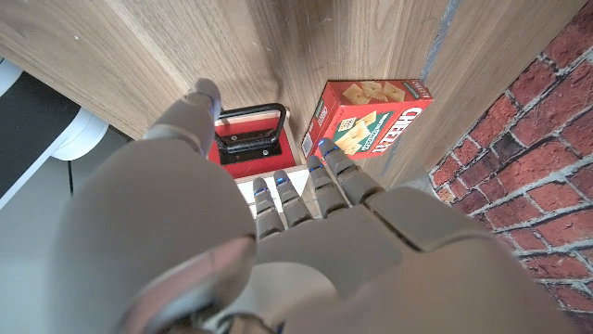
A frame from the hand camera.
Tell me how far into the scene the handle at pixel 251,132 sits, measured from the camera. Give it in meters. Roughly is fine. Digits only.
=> 0.30
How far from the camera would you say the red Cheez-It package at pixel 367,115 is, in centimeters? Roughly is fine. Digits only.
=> 33
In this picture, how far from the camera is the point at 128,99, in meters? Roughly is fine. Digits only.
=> 0.25
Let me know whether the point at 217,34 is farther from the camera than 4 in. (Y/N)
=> Y
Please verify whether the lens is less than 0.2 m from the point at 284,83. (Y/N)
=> N
